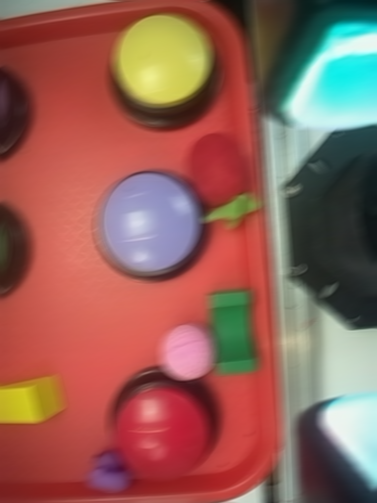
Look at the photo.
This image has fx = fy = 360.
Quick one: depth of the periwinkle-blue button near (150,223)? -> 29.4 centimeters
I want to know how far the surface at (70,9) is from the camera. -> 32.1 centimeters
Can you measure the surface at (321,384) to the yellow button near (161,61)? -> 31.3 centimeters
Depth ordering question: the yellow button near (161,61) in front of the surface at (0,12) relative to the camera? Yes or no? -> yes
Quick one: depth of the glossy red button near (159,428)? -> 28.4 centimeters
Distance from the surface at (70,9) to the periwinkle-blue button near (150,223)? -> 21.9 centimeters
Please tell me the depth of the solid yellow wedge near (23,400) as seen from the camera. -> 30.0 centimeters
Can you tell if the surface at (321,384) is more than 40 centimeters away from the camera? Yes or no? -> no
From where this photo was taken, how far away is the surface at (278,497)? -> 32.3 centimeters
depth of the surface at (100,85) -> 33.1 centimeters
